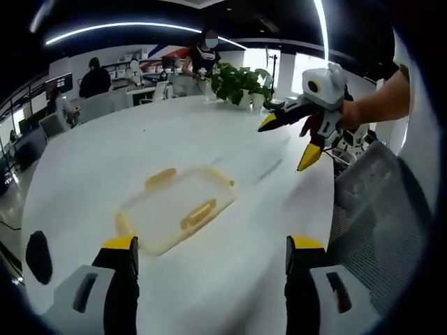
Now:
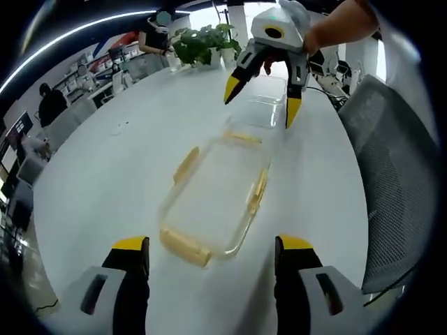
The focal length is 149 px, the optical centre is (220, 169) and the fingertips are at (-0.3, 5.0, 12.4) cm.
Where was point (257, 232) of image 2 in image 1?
[188, 248]
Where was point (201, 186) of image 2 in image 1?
[164, 199]
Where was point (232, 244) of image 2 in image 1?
[160, 248]
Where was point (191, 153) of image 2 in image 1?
[167, 171]
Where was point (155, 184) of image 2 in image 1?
[134, 184]
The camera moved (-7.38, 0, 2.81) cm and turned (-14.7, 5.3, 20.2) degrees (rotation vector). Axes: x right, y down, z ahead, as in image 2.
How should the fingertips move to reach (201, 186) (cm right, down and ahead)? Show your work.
Match in image 1: (164, 199)
Lens distortion: small
With the camera's turn undone = (164, 199) rotated by (14.7, -5.3, -20.2) degrees = (158, 181)
Shift in x = 158 − 201 = -43 px
Pixels from centre = 158 − 220 = -62 px
Depth = (focal length × move right − pixels from centre × move ahead) ÷ shift = (149 × (-7.38) − (-62) × 2.81) ÷ (-43) = (-1099.62 − (-174.22)) ÷ (-43) = -925.4 ÷ (-43) = 21.5 cm
Right of the camera ≈ -2.8 cm
Down from the camera ≈ 2.6 cm
From the fingertips = (right, down, depth) − fingertips = (-2.8, 2.6, 21.5) − (-0.3, 5.0, 12.4) = (-2.5, -2.4, 9.1) cm
Between the fingers? no
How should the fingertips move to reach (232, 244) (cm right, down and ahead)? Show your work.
Match in image 1: (160, 248)
Lens distortion: too large to triangulate
Depth by eye ≈ 15.0 cm
Right of the camera ≈ 1.4 cm
Down from the camera ≈ 8.4 cm
From the fingertips = (right, down, depth) − fingertips = (1.4, 8.4, 15.0) − (-0.3, 5.0, 12.4) = (1.7, 3.4, 2.6) cm
Between the fingers? no
